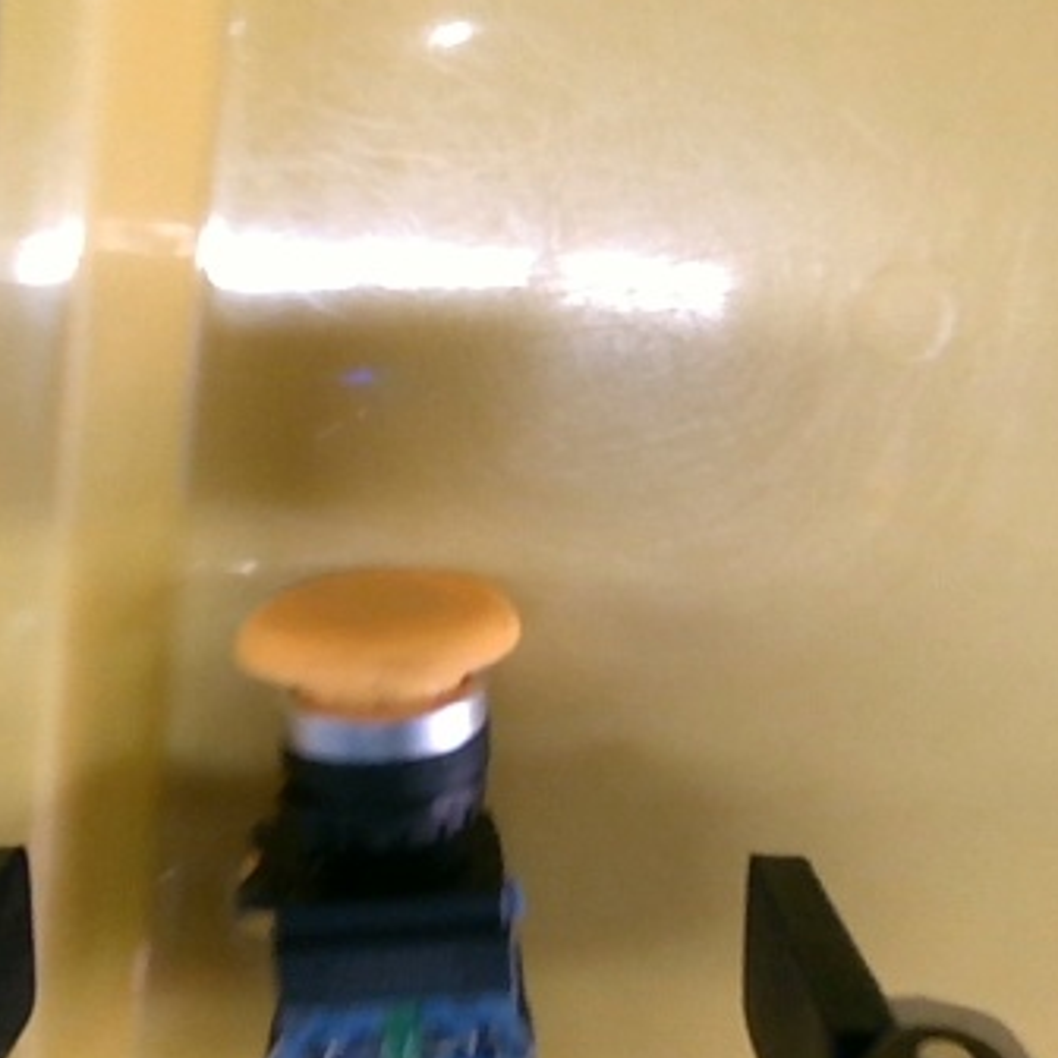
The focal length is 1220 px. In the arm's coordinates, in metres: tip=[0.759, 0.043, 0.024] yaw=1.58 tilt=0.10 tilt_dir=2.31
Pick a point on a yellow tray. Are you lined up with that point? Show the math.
Yellow tray: pixel (810, 184)
Where the gripper would land: (399, 885)
Gap right in the picture: about 0.065 m
Gap up in the picture: about 0.096 m
Picture right, in the arm's axes = (cos(yaw), sin(yaw)) = (cos(1.58), sin(1.58)) = (-0.009, 1.000)
Picture up, in the arm's axes = (-sin(yaw), cos(yaw)) = (-1.000, -0.009)
Move = gap right * picture right + gap up * picture up = 0.065 * (-0.009, 1.000) + 0.096 * (-1.000, -0.009) = (-0.097, 0.064) m
New position = tip + move = (0.759, 0.043) + (-0.097, 0.064) = (0.662, 0.107) m
Length of the move = sqrt((-0.097)^2 + 0.064^2) = 0.116 m
Lined up (within 0.02 m)? 0.116 >= 0.02, so no
